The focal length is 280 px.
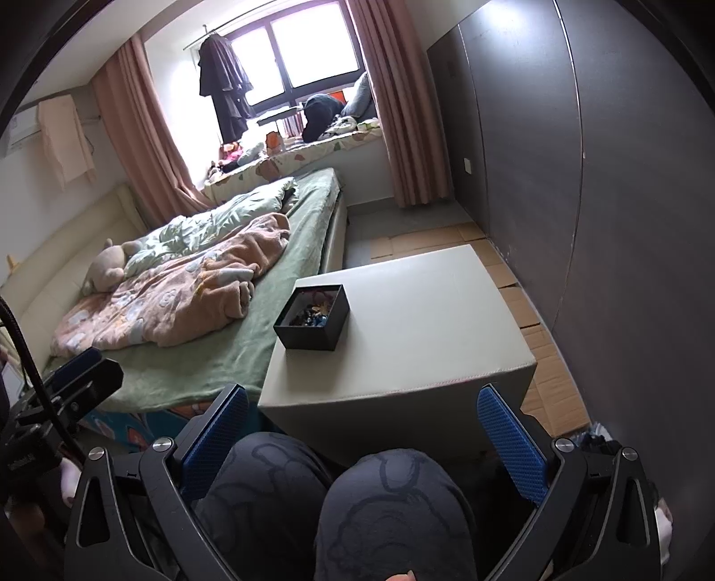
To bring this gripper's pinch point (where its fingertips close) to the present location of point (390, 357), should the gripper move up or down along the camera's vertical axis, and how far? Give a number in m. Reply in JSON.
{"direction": "down", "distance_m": 0.042}

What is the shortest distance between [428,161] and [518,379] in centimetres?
176.1

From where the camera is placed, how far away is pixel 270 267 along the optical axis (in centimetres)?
78.4

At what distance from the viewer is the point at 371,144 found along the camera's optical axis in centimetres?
171.7

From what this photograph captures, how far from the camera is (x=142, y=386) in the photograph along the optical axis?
0.522 m

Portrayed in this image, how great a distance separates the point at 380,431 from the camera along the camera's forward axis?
1.462 ft

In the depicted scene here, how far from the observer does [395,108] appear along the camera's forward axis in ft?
4.655

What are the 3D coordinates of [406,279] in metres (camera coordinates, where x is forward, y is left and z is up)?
(0.579, -0.094, 0.061)

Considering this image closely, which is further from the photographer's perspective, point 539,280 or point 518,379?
point 539,280

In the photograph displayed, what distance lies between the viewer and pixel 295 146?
1834 millimetres

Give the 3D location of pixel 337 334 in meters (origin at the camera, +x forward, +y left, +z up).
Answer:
(0.493, 0.044, -0.049)

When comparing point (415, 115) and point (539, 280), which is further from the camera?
point (415, 115)

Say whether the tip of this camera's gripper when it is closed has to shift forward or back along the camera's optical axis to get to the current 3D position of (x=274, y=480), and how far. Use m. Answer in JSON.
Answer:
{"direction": "forward", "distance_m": 0.115}

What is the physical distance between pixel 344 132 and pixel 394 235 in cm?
92.6

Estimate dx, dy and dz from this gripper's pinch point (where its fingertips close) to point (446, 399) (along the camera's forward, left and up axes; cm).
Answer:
(25.2, -12.4, -10.0)

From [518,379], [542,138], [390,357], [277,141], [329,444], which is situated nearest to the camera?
[518,379]

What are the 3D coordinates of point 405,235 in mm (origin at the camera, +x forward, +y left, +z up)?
(1665, -268, 447)

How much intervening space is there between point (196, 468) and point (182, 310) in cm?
65.3

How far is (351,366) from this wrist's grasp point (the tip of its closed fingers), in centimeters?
31.6

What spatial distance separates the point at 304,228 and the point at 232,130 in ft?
5.897

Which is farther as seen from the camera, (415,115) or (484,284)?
(415,115)

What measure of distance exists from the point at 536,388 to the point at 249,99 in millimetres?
3351

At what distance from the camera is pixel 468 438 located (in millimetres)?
483

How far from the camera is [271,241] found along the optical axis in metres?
0.819

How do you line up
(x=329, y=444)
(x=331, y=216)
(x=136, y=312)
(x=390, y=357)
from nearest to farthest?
(x=390, y=357)
(x=329, y=444)
(x=136, y=312)
(x=331, y=216)

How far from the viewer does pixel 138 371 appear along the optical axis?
1.882 feet

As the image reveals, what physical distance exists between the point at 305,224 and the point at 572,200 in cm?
92.1
